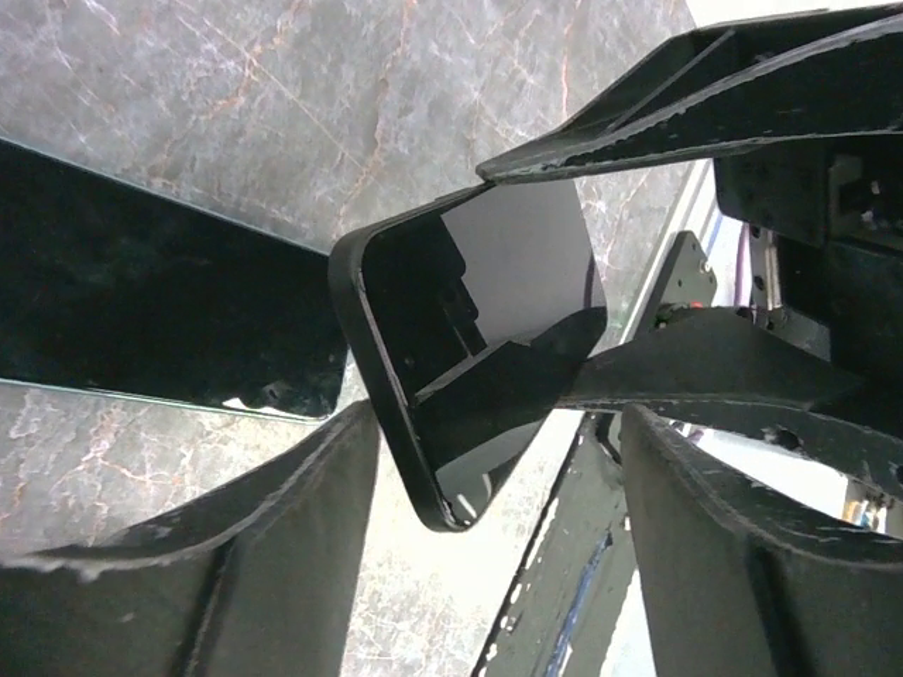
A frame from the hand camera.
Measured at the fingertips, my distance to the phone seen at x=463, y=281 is 34 mm.
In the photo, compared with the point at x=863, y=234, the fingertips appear lower.
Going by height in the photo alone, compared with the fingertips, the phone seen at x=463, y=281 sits higher.
